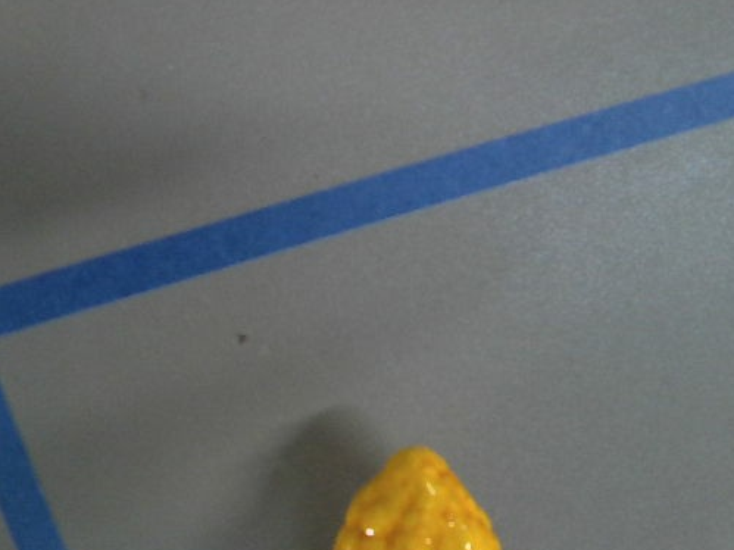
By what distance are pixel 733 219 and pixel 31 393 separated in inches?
6.49

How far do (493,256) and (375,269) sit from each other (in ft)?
0.09

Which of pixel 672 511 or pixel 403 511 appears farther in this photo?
pixel 672 511

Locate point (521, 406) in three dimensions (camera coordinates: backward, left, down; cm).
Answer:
(-16.1, -3.7, 3.1)

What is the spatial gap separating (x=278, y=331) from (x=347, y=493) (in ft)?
0.14

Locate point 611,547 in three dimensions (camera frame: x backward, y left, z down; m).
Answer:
(-0.169, -0.061, 0.068)

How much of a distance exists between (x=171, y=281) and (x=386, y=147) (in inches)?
2.17

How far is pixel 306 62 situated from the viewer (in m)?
0.14

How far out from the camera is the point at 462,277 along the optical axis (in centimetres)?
15.5

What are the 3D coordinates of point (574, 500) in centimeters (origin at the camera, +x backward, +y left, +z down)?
(-16.6, -5.1, 5.5)

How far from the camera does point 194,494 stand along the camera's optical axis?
153mm

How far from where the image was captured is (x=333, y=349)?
0.15 meters

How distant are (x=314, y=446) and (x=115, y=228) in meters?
0.07

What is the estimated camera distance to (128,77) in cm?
14.0

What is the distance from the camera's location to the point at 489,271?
156mm

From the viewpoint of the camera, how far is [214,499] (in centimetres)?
15.4

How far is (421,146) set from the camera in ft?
0.49

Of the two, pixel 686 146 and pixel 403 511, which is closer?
pixel 403 511

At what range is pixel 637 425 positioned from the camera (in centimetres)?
16.6

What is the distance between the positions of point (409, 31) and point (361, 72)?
0.045 ft
